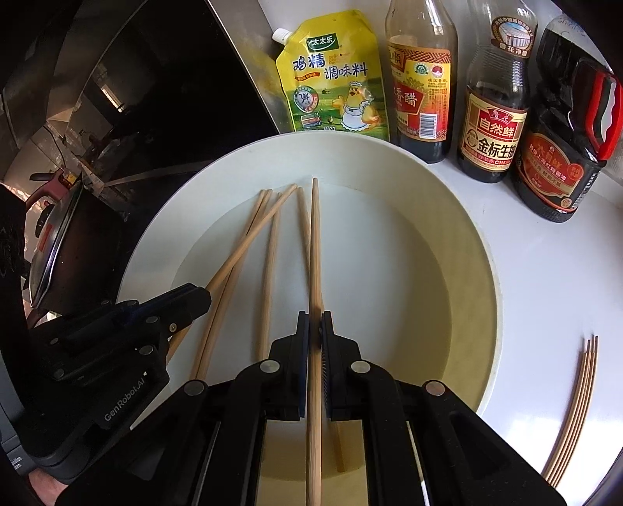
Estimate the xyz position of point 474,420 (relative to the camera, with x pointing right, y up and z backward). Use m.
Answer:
(0.048, -0.046, -0.047)

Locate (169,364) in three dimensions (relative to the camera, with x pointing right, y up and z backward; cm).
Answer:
(-13.9, -9.6, -18.7)

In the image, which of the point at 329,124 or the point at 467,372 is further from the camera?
the point at 329,124

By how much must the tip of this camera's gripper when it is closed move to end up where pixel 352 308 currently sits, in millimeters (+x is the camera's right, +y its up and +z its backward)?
(27, 6, -37)

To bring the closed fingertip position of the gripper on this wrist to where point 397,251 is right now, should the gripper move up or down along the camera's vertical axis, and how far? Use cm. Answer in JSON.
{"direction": "up", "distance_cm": 4.7}

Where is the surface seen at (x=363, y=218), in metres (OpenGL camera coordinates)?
(0.042, 0.039, -0.194)

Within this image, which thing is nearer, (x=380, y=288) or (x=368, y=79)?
(x=380, y=288)

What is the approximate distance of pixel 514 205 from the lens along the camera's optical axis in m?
0.180

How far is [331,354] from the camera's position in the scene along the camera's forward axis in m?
0.089

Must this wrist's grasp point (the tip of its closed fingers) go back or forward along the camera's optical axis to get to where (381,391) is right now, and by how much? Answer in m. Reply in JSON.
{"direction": "back", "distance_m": 0.064}

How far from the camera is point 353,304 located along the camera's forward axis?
0.550ft

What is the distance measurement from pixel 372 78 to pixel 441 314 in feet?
0.806

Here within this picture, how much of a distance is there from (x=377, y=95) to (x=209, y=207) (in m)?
0.224

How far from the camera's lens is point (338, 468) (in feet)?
0.390

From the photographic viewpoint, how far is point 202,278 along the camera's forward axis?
0.218 m

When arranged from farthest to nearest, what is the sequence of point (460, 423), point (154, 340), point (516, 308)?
point (516, 308) > point (154, 340) > point (460, 423)

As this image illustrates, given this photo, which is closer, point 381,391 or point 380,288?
point 381,391

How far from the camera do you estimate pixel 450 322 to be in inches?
5.55

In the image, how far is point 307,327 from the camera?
107 millimetres

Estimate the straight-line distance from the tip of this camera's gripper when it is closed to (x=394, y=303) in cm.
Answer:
6.4

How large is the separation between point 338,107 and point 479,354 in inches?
10.98

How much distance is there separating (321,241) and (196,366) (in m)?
0.154

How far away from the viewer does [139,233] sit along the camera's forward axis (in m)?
0.277

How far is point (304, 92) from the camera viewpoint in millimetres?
234

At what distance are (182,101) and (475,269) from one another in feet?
1.194

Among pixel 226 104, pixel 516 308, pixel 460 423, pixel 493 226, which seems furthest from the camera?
pixel 226 104

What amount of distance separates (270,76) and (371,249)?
0.232 m
